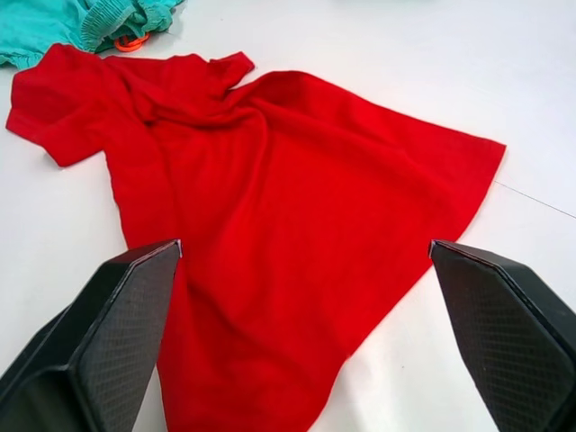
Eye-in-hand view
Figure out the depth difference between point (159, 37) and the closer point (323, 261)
252 mm
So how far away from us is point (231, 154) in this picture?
293 mm
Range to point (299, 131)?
298 mm
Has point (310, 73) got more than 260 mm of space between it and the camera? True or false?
true
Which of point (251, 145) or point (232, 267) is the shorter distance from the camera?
point (232, 267)
